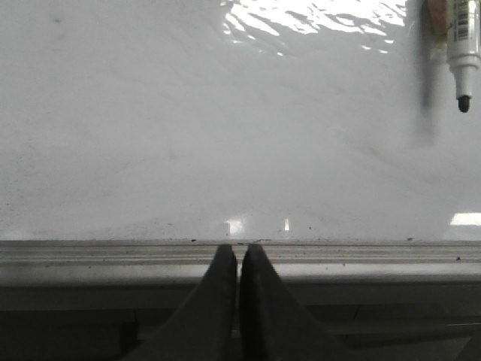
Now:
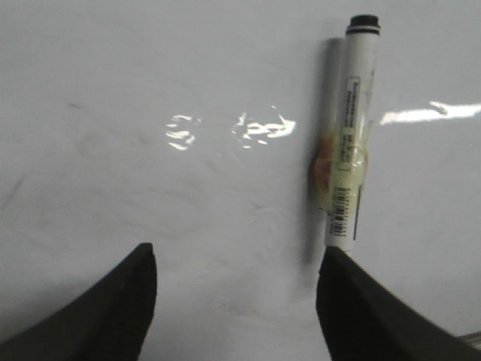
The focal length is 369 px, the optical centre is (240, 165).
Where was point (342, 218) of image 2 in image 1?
[466, 22]
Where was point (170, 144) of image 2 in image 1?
out of view
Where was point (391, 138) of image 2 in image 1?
out of view
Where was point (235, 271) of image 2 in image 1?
[351, 100]
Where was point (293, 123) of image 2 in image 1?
out of view
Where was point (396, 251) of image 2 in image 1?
out of view
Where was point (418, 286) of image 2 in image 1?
out of view
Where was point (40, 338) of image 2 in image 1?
on the gripper
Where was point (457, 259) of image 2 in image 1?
out of view
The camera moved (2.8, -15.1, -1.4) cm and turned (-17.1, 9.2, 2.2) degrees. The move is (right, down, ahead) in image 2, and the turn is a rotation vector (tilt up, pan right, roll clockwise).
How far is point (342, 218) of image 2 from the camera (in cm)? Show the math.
In image 1: (466, 22)
Lens distortion: small
Without the rotation = (466, 22) rotated by (17.1, -9.2, -2.2) degrees = (414, -114)
Shift in y = -114 − 218 = -332 px
Pixels from centre = -114 − 165 = -279 px
Depth = (focal length × move down − pixels from centre × move ahead) / shift = (369 × (-15.1) − (-279) × (-1.4)) / (-332) = (-5571.9 − 390.6) / (-332) = -5962.5 / (-332) = 18.0 cm
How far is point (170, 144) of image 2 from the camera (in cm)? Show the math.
In image 1: out of view, so can't triangulate
Estimated depth ≈ 17.7 cm
